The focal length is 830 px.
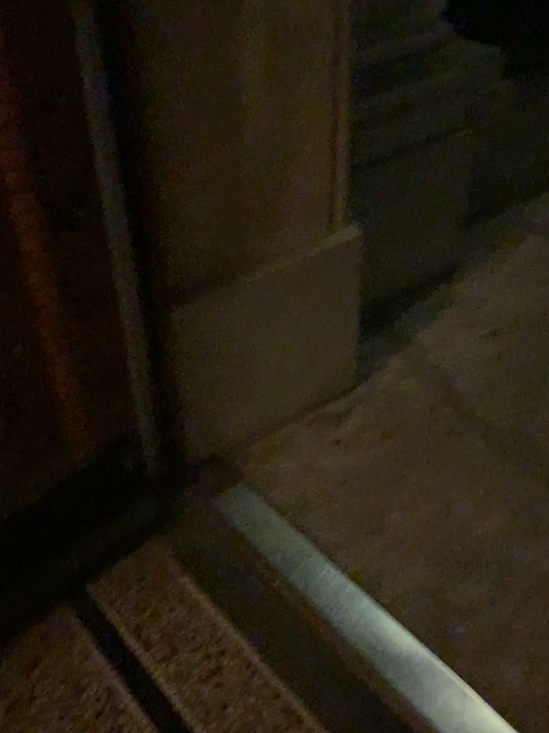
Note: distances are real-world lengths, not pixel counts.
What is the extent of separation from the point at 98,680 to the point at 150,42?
3.92ft

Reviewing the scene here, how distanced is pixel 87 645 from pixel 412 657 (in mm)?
640

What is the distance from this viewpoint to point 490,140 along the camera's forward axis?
3.15 metres

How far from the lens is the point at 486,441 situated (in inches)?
84.9

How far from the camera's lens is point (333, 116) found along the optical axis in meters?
1.91

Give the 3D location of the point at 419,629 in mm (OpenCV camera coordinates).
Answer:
(291, 527, 1661)

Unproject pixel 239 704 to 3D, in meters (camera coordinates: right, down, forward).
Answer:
(-0.06, 0.63, 1.53)

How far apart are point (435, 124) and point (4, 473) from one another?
65.9 inches

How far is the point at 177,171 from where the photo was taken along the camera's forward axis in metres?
1.68

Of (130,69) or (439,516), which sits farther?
(439,516)

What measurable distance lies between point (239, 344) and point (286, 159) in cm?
43

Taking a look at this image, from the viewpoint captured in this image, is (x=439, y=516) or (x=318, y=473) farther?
(x=318, y=473)

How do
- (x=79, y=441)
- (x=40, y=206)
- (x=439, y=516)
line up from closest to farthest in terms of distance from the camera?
(x=40, y=206) → (x=79, y=441) → (x=439, y=516)

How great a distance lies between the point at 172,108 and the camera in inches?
63.3

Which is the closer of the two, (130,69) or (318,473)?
(130,69)

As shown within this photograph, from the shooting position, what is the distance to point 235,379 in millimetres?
2014

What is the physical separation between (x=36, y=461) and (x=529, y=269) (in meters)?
1.94

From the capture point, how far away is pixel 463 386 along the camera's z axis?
7.73 ft

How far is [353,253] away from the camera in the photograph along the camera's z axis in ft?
7.14

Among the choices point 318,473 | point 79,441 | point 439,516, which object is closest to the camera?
point 79,441

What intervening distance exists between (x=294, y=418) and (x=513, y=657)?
850 millimetres

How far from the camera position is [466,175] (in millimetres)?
3020

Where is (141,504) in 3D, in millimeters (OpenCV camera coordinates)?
(-308, 320, 1920)
